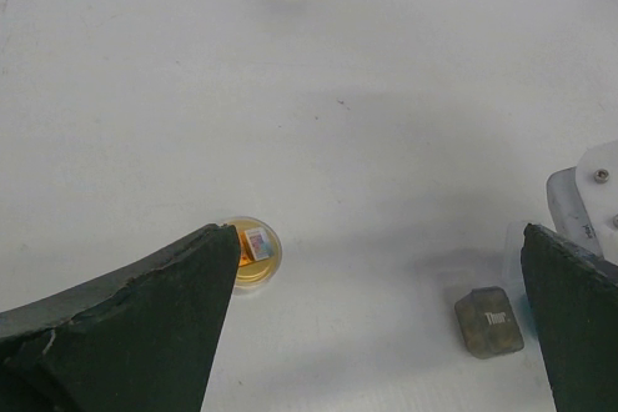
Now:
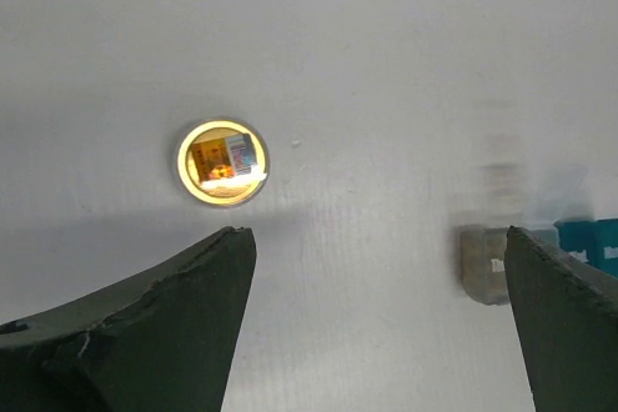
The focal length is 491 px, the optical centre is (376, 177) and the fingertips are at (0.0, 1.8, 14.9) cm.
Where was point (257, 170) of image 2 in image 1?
[272, 255]
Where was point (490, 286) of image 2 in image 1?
[491, 340]
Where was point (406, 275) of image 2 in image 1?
[414, 343]
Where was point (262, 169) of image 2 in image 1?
[276, 254]
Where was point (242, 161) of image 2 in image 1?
[260, 247]
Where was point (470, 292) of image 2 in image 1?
[475, 352]
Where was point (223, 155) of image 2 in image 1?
[244, 243]
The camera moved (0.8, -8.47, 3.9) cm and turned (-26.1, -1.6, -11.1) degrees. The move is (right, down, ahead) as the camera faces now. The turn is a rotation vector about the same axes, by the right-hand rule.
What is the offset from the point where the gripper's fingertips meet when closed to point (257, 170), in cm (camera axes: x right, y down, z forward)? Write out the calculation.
Same point in image 1: (272, 255)
Lens distortion: small
Without the rotation = (272, 255) rotated by (26.1, 1.6, 11.1) degrees = (291, 6)
Disparity in y = 6 − 170 = -164 px
Pixels from centre = 6 − 177 = -171 px
Depth = (focal length × move down − pixels from centre × move ahead) / disparity = (491 × (-8.47) − (-171) × 3.9) / (-164) = (-4158.77 − (-666.9)) / (-164) = -3491.87 / (-164) = 21.3 cm
Right of the camera = (x − centre x) × depth / focal length = (257 − 376) × 21.3 / 491 = -5.2 cm
Down from the camera = (y − centre y) × depth / focal length = (170 − 177) × 21.3 / 491 = -0.3 cm
From the fingertips = (right, down, depth) − fingertips = (-5.2, -0.3, 21.3) − (0.0, 1.8, 14.9) = (-5.2, -2.1, 6.4) cm
Would closing now pinch that exact spot? no
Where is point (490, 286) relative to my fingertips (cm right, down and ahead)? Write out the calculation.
Same point in image 1: (491, 340)
Lens distortion: small
Without the rotation = (491, 340) rotated by (26.1, 1.6, 11.1) degrees = (489, 131)
Disparity in y = 131 − 286 = -155 px
Pixels from centre = 131 − 177 = -46 px
Depth = (focal length × move down − pixels from centre × move ahead) / disparity = (491 × (-8.47) − (-46) × 3.9) / (-155) = (-4158.77 − (-179.4)) / (-155) = -3979.37 / (-155) = 25.7 cm
Right of the camera = (x − centre x) × depth / focal length = (490 − 376) × 25.7 / 491 = 6.0 cm
Down from the camera = (y − centre y) × depth / focal length = (286 − 177) × 25.7 / 491 = 5.7 cm
From the fingertips = (right, down, depth) − fingertips = (6.0, 5.7, 25.7) − (0.0, 1.8, 14.9) = (6.0, 3.9, 10.8) cm
Would closing now pinch that exact spot? no
